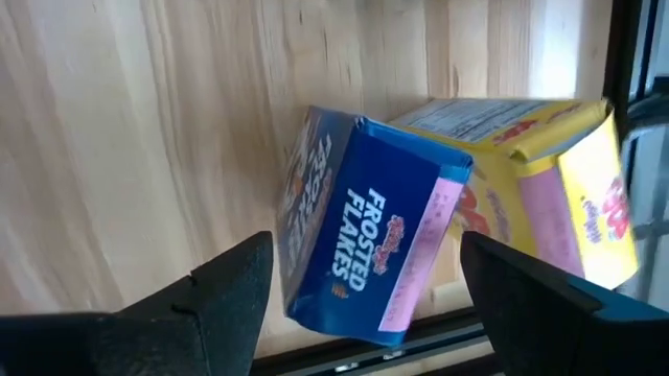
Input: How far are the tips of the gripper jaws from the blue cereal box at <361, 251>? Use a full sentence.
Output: Distance from the claw tips to the blue cereal box at <361, 251> is estimated at 1 centimeter.
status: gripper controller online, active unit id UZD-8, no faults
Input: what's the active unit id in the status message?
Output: the active unit id is UZD-8.
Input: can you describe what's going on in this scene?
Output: two small cereal boxes, one blue and one yellow, are next to each other on a light wooden surface. dark gripper fingers reach in from the bottom, on either side of the blue box. there's some black framing along the bottom and right side.
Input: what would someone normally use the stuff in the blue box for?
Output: eating for breakfast
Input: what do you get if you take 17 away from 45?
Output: 28
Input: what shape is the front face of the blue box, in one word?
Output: rectangular
